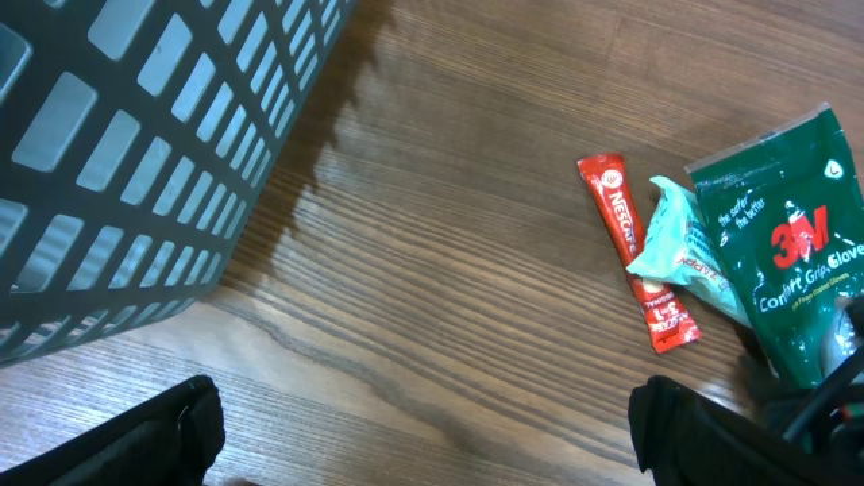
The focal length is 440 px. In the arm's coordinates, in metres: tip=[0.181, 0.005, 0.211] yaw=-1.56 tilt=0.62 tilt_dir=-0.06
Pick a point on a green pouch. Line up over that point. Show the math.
Green pouch: at (778, 193)
Going straight down, the gripper lands at: (416, 339)
Gap right in the picture ≈ 0.247 m
Gap up in the picture ≈ 0.101 m
Picture right, in the arm's axes = (cos(yaw), sin(yaw)) = (cos(-1.56), sin(-1.56)) = (0.011, -1.000)
Picture up, in the arm's axes = (-sin(yaw), cos(yaw)) = (1.000, 0.011)
Move = gap right × picture right + gap up × picture up = 0.247 × (0.011, -1.000) + 0.101 × (1.000, 0.011) = (0.104, -0.246) m
Goal = tip + move = (0.181, 0.005) + (0.104, -0.246) = (0.285, -0.241) m
Length of the move = √(0.104² + (-0.246)²) = 0.267 m
Lined up before the move (within 0.02 m)? 0.267 ≥ 0.02, so no
